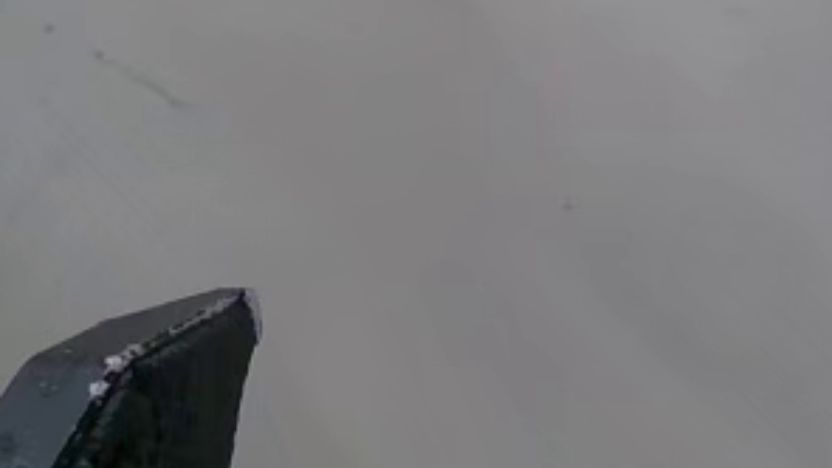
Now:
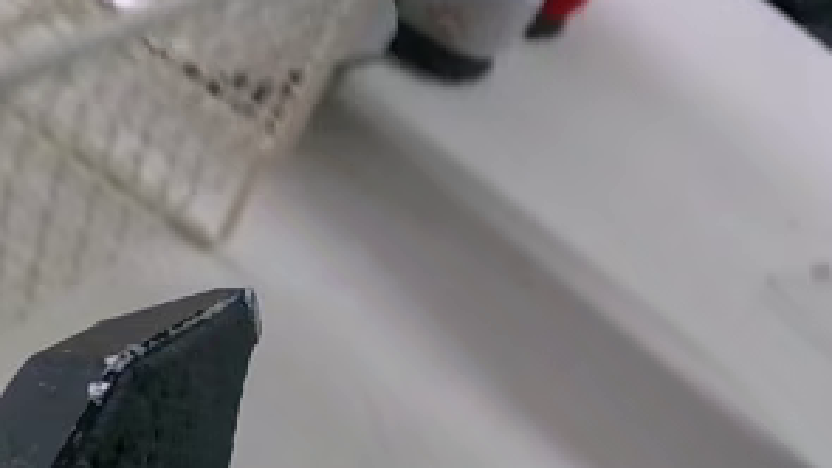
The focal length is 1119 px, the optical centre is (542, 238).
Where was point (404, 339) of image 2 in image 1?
out of view
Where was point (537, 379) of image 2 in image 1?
out of view
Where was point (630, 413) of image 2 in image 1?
out of view
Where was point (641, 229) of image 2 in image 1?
out of view
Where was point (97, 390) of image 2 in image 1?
on the gripper
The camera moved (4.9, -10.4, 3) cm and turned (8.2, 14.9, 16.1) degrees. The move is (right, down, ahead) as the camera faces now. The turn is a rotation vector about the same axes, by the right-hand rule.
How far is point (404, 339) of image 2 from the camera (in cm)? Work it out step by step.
Same point in image 1: out of view, so can't triangulate
Depth: about 30.0 cm
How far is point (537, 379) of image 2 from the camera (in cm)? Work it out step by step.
Same point in image 1: out of view, so can't triangulate
Depth: about 31.7 cm
